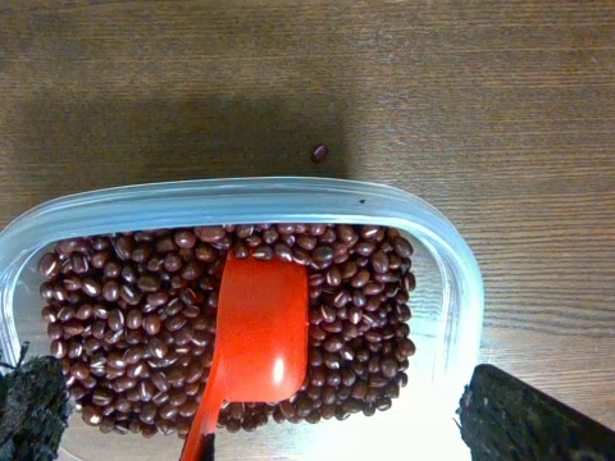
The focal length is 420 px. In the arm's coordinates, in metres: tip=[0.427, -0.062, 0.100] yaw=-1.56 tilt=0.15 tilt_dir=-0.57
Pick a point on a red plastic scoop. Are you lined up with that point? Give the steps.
Red plastic scoop: at (262, 338)
Spot straight below the gripper: (259, 293)
Offset right in the picture: about 0.001 m
Offset up in the picture: about -0.014 m
Picture right, in the arm's axes = (cos(yaw), sin(yaw)) = (cos(-1.56), sin(-1.56)) = (0.011, -1.000)
Picture up, in the arm's axes = (-sin(yaw), cos(yaw)) = (1.000, 0.011)
Move = offset right * picture right + offset up * picture up = 0.001 * (0.011, -1.000) + (-0.014) * (1.000, 0.011) = (-0.014, -0.001) m
New position = tip + move = (0.427, -0.062) + (-0.014, -0.001) = (0.413, -0.063) m
Distance to move = sqrt((-0.014)^2 + (-0.001)^2) = 0.014 m
Lined up (within 0.02 m)? 0.014 < 0.02, so yes
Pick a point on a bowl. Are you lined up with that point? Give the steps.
Bowl: at (411, 429)
Spot straight below the gripper: (259, 293)
Offset right in the picture: about 0.093 m
Offset up in the picture: about -0.124 m
Picture right, in the arm's axes = (cos(yaw), sin(yaw)) = (cos(-1.56), sin(-1.56)) = (0.011, -1.000)
Picture up, in the arm's axes = (-sin(yaw), cos(yaw)) = (1.000, 0.011)
Move = offset right * picture right + offset up * picture up = 0.093 * (0.011, -1.000) + (-0.124) * (1.000, 0.011) = (-0.123, -0.094) m
New position = tip + move = (0.427, -0.062) + (-0.123, -0.094) = (0.304, -0.156) m
Distance to move = sqrt((-0.123)^2 + (-0.094)^2) = 0.155 m
Lined up (within 0.02 m)? 0.155 >= 0.02, so no
